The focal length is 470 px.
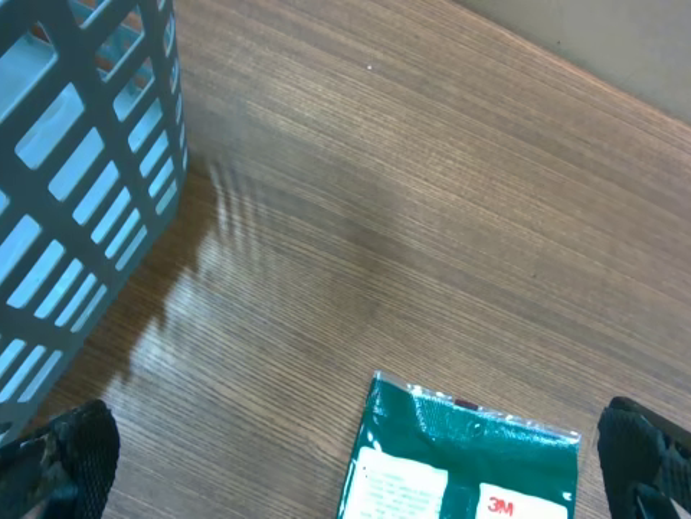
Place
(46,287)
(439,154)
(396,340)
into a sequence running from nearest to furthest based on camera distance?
(46,287), (396,340), (439,154)

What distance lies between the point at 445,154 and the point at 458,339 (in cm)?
14.2

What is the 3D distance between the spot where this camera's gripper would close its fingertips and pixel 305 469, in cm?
19.7

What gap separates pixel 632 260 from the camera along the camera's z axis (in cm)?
34.5

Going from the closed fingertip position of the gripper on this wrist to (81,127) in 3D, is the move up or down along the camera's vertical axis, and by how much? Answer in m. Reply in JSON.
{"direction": "up", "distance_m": 0.078}

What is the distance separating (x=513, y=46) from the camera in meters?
0.404

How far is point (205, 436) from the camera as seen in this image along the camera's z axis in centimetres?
27.1

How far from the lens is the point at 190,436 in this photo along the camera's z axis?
27.0cm

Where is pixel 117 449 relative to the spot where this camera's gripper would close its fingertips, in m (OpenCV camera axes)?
(-0.049, 0.005, 0.002)

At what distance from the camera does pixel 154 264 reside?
0.991 feet

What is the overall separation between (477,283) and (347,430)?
0.132 metres

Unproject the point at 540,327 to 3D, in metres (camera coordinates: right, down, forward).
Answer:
(0.135, 0.047, 0.318)

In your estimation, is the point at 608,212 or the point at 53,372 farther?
the point at 608,212

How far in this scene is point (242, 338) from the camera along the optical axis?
0.292 m

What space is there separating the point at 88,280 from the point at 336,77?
0.244 meters

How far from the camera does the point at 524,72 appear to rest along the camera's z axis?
396 millimetres

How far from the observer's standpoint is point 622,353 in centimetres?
31.8

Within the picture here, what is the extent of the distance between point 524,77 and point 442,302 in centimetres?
21.9

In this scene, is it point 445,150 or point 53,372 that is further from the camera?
point 445,150

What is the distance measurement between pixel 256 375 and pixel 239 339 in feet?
0.081

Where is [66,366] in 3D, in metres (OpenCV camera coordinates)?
(-0.160, 0.062, 0.273)

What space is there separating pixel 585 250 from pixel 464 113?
5.61 inches

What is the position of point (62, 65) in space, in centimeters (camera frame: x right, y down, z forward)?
(-8.1, -5.6, 13.7)

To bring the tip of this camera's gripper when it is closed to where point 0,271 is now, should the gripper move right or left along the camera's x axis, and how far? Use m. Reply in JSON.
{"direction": "left", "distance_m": 0.114}

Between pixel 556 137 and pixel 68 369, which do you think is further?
pixel 556 137

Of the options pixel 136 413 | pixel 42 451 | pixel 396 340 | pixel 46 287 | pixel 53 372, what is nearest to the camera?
pixel 42 451

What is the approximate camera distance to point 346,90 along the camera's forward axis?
368 mm
